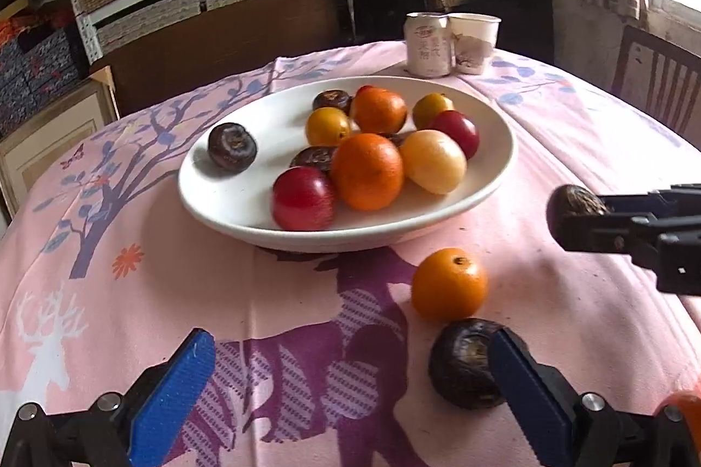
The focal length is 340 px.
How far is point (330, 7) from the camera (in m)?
0.955
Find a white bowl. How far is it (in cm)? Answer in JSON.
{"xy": [225, 201], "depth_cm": 23.1}
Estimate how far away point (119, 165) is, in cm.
34.4
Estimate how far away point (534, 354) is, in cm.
13.4
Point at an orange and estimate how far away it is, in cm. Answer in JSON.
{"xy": [448, 284], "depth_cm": 13.4}
